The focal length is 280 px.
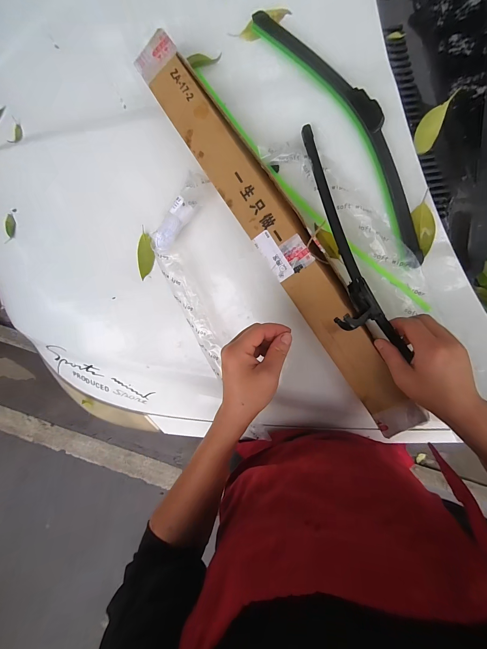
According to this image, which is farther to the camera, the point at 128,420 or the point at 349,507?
the point at 128,420

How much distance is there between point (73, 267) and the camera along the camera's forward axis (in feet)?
2.604

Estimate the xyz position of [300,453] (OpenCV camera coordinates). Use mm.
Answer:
(78, 178, 383)

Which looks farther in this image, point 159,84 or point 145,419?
point 145,419

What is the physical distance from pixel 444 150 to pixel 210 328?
44.4 cm

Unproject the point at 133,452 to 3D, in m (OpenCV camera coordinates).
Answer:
(-0.647, 0.756, 1.631)

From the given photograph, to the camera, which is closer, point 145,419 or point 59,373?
point 145,419

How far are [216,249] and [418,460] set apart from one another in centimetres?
161.4

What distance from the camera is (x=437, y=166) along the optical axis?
0.417 metres

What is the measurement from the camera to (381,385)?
0.388 m

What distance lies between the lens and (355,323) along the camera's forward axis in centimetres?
36.0

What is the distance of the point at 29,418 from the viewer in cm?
174.3

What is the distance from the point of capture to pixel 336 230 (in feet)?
1.293

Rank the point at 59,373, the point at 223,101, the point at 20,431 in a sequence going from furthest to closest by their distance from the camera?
the point at 20,431 → the point at 59,373 → the point at 223,101

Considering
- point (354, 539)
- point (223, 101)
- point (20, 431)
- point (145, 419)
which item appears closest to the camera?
point (354, 539)

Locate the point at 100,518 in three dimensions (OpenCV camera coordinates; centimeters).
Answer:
(-86.4, 117.5, 167.9)

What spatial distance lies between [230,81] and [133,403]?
0.649 metres

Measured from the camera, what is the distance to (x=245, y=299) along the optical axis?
0.475m

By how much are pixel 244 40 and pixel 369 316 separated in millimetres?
468

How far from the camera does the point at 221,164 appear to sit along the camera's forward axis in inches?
16.18

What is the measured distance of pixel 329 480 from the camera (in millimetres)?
289

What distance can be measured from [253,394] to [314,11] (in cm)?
56.7

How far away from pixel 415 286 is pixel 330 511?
0.307 meters
